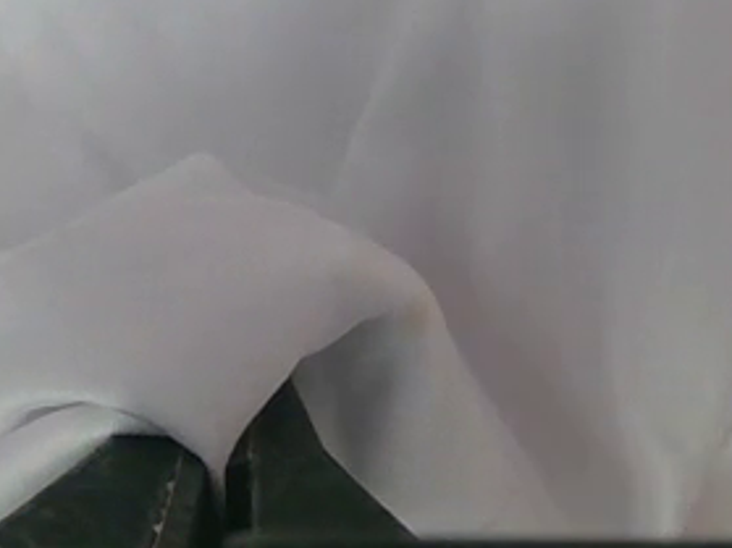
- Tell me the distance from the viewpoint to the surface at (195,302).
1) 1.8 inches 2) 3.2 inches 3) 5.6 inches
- 3)
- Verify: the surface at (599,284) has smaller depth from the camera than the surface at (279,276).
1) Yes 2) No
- 2)
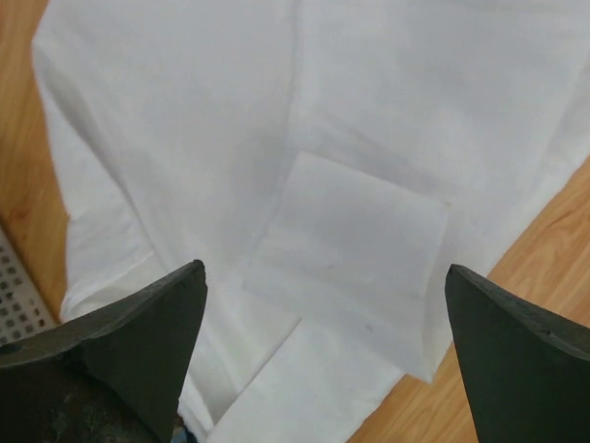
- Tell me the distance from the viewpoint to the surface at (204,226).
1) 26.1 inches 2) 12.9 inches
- 2)
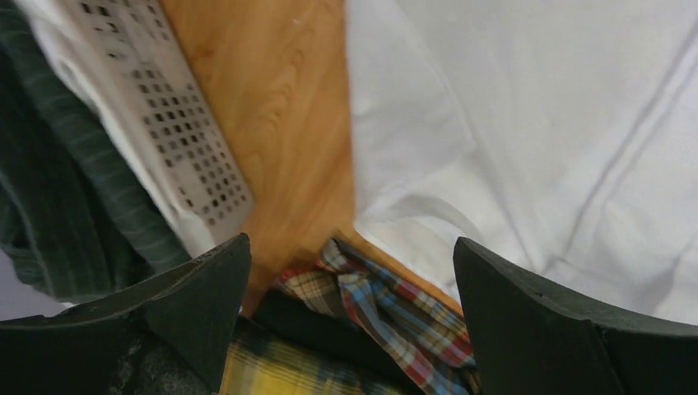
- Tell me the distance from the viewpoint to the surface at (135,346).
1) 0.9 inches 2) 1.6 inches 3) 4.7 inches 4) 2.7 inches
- 4)
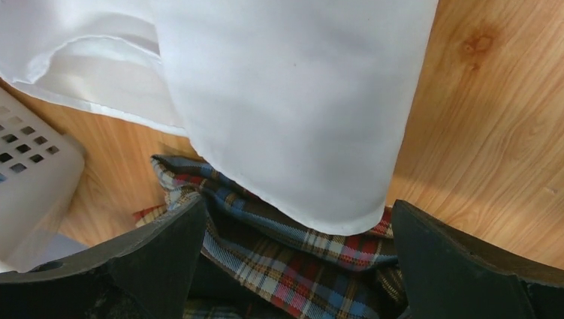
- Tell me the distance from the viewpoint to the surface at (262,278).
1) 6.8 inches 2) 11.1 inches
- 1)
